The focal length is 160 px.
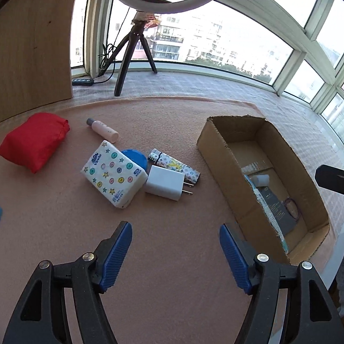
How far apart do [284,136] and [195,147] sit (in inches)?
13.70

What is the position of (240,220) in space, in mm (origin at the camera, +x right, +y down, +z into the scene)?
(97, 68, 210)

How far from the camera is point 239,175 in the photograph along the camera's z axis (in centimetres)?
19.5

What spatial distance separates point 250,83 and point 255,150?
50.6cm

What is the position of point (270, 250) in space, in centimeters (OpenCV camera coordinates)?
(12.2, 9.5, 15.8)

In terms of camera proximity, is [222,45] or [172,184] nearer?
[172,184]

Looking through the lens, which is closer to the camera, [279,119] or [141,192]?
[141,192]

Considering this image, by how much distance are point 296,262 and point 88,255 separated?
0.800ft

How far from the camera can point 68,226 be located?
16.5 cm

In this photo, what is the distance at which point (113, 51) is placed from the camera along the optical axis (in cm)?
31.6

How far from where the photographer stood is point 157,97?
0.352m

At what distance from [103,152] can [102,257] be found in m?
0.144

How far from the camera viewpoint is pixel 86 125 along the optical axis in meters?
0.262

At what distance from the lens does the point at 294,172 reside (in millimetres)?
259

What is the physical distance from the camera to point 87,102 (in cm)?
30.6

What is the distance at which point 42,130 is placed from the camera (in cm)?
19.1

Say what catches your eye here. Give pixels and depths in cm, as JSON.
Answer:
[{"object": "pinkish-tan felt mat", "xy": [148, 265], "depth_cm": 16.3}, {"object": "tissue pack", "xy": [113, 173], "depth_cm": 18.2}, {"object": "white charger", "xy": [164, 183], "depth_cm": 20.5}]

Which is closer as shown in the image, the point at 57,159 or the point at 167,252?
the point at 167,252
